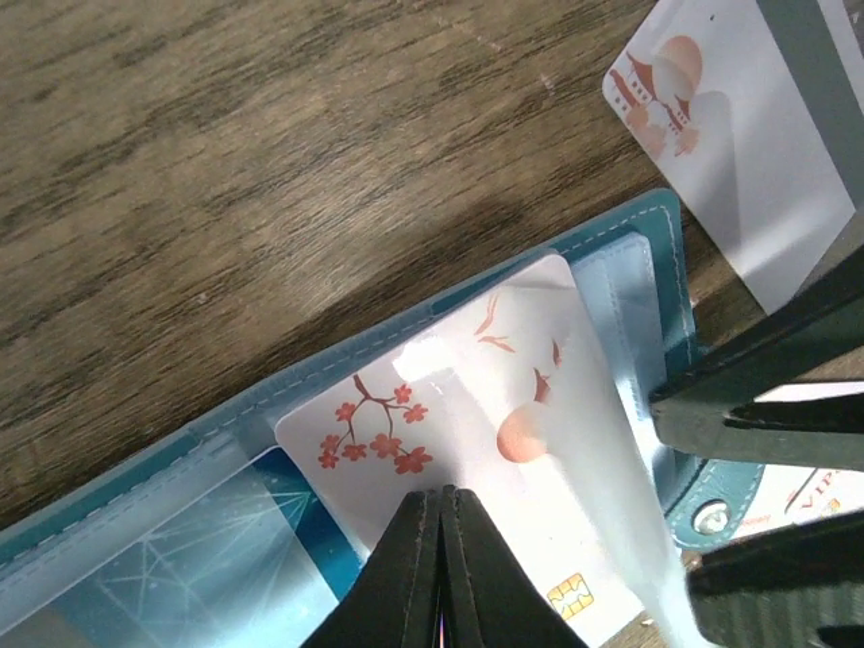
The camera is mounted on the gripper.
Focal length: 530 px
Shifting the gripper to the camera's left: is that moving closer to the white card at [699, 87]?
no

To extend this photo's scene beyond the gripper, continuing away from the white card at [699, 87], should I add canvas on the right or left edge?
left

